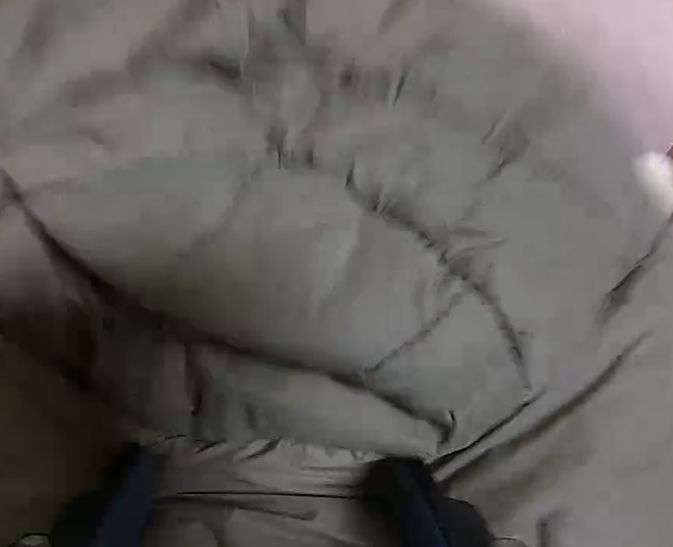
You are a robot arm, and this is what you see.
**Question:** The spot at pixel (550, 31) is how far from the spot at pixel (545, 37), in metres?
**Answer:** That's roughly 0.009 m.

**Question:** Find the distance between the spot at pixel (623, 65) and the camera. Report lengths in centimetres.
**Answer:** Somewhere near 35.8 cm.

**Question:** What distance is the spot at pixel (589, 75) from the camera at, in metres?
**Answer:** Maybe 0.358 m.

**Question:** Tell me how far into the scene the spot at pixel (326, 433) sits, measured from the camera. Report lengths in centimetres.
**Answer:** Roughly 11.0 cm.

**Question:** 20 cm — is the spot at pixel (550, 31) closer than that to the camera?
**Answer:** no

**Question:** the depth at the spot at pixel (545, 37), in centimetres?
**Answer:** Depth: 33.9 cm.

